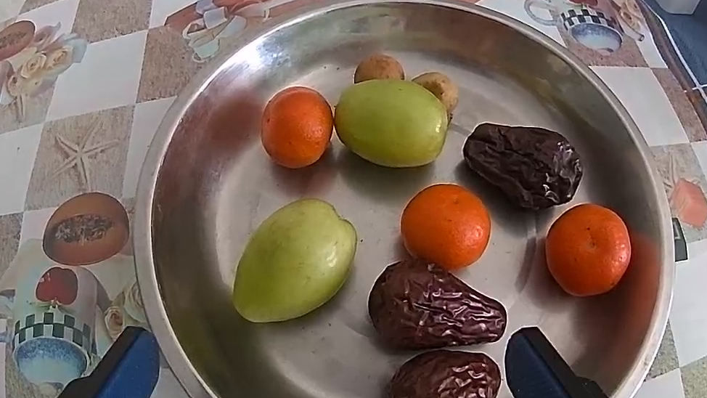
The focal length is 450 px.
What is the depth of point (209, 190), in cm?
20.0
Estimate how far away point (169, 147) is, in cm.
18.3
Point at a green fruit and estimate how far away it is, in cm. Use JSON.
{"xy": [391, 121], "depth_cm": 18.3}
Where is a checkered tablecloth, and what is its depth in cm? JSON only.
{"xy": [99, 116], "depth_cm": 23.3}
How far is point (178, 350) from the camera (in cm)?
14.5
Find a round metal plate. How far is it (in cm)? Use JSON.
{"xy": [615, 160], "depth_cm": 18.6}
